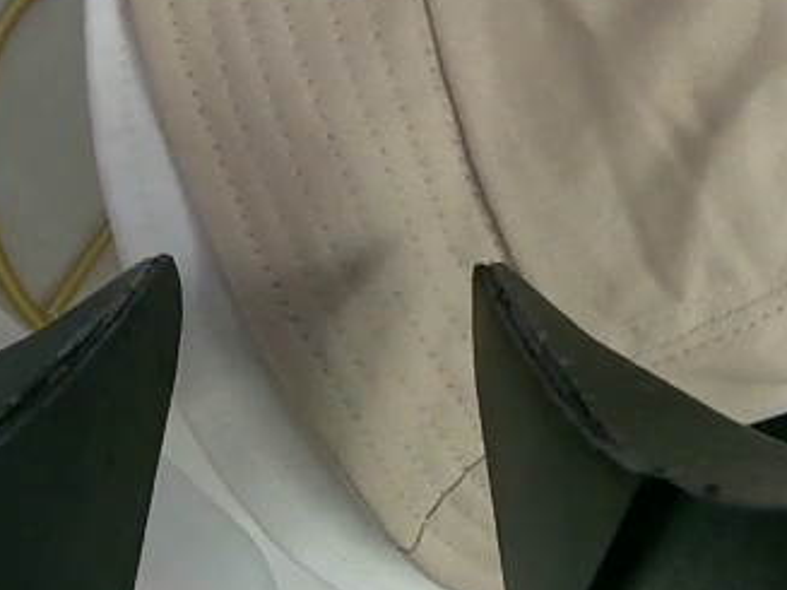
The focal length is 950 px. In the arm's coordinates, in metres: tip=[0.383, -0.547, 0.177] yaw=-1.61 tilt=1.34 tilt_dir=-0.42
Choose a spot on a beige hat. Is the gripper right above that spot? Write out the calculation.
Beige hat: pixel (651, 13)
Where the gripper would land: (248, 282)
Error right in the image ≈ 0.024 m
Error up in the image ≈ 0.043 m
Image right, in the arm's axes = (cos(yaw), sin(yaw)) = (cos(-1.61), sin(-1.61)) = (-0.039, -0.999)
Image up, in the arm's axes = (-sin(yaw), cos(yaw)) = (0.999, -0.039)
Move = error right · image right + error up · image up = 0.024 · (-0.039, -0.999) + 0.043 · (0.999, -0.039) = (0.042, -0.026) m
Goal = tip + move = (0.383, -0.547) + (0.042, -0.026) = (0.425, -0.573) m
Length of the move = √(0.042² + (-0.026)²) = 0.049 m
Lined up (within 0.02 m)? 0.049 ≥ 0.02, so no
